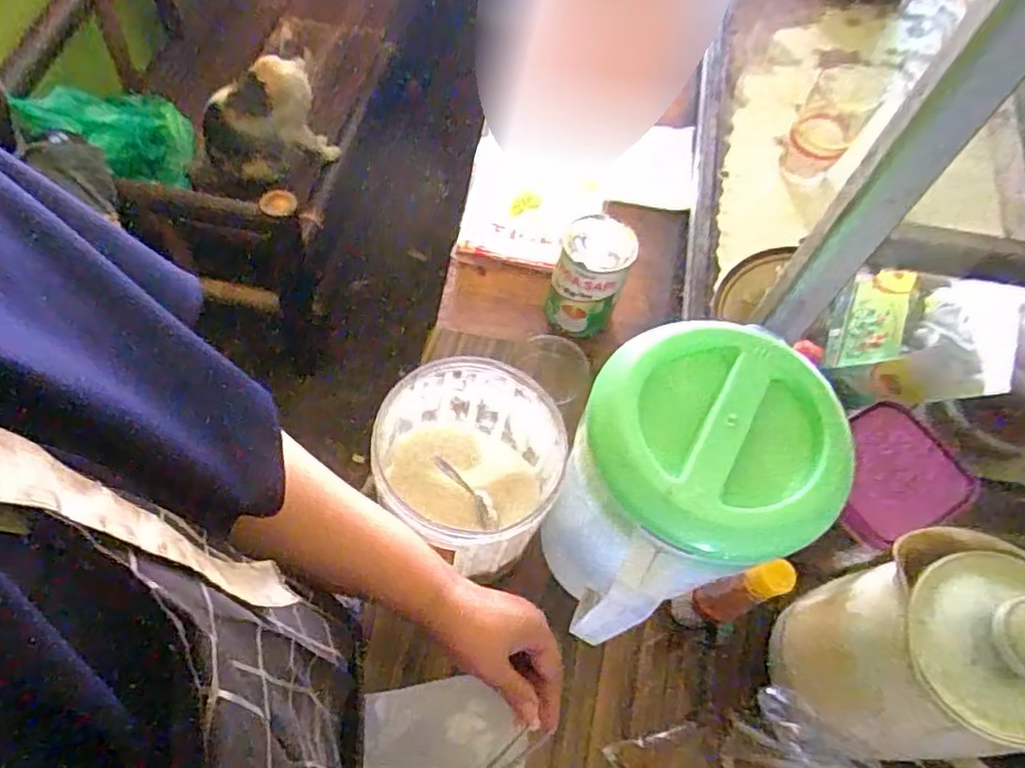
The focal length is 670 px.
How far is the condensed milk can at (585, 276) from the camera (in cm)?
68.2
